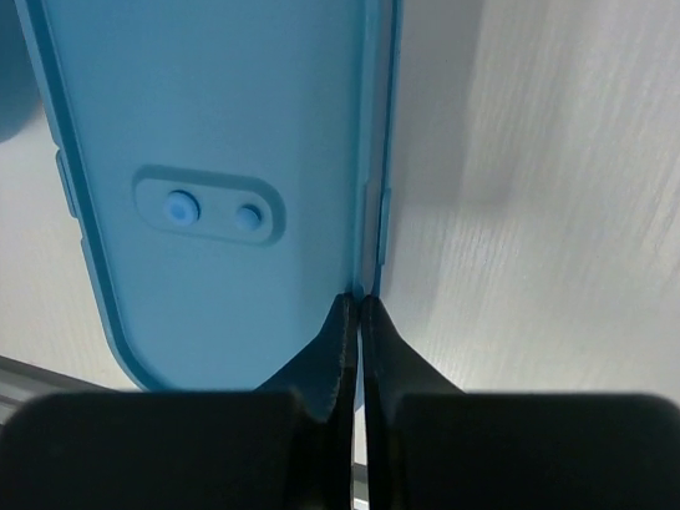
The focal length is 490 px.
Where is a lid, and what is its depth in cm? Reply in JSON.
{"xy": [216, 76], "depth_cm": 12.8}
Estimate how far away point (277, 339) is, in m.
0.17
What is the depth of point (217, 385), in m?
0.18
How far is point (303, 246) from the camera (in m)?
0.15
